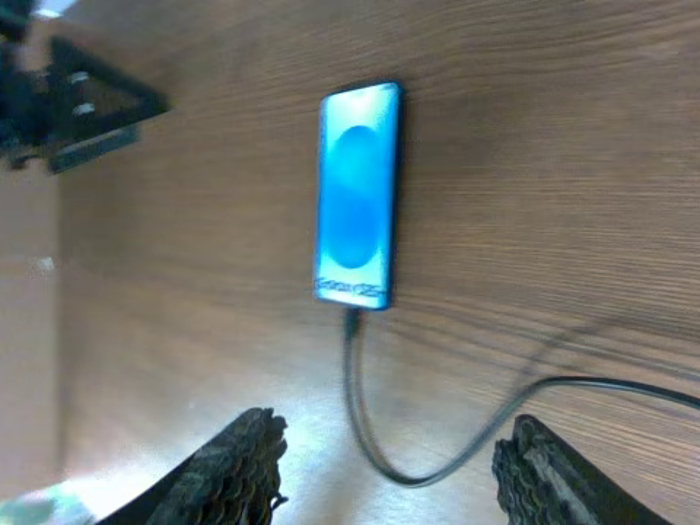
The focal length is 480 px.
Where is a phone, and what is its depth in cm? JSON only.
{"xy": [360, 111], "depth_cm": 33.9}
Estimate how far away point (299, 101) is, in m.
0.40
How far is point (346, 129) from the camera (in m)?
0.35
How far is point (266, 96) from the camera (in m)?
0.43
